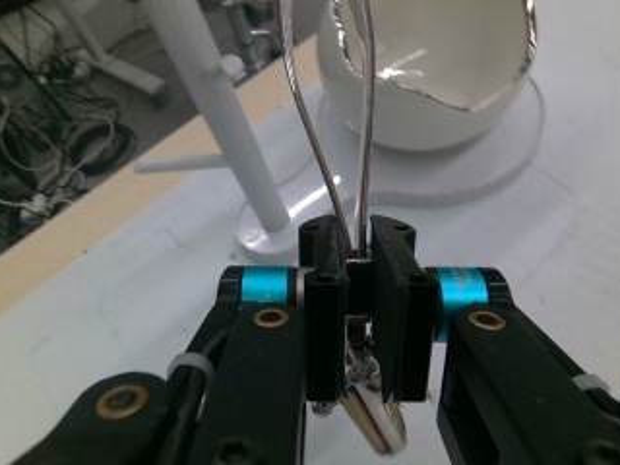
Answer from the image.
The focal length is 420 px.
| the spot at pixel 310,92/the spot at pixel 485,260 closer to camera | the spot at pixel 485,260 |
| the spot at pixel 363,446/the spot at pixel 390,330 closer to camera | the spot at pixel 390,330 |
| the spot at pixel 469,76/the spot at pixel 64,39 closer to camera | the spot at pixel 469,76 |
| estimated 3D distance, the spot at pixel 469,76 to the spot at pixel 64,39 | 196.7 cm |
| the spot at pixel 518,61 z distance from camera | 25.4 cm |
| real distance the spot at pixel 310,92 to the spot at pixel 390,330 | 31.6 cm |
